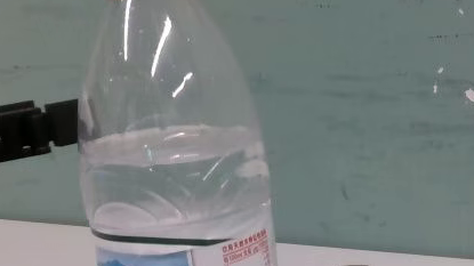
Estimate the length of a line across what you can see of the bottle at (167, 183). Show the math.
True size ≈ 6.2 cm
Edge pixels: (83, 193), (268, 172)
Apparent size = sqrt((268 - 83)^2 + (193 - 172)^2) = 186 px
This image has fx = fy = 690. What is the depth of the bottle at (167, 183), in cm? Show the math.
Depth = focal length * true size / apparent size = 690 * 6.2 / 186 = 23.0 cm
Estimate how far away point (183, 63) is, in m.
0.23
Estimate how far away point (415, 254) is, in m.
0.54
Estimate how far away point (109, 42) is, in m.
0.22
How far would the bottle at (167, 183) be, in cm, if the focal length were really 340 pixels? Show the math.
Depth = focal length * true size / apparent size = 340 * 6.2 / 186 = 11.3 cm
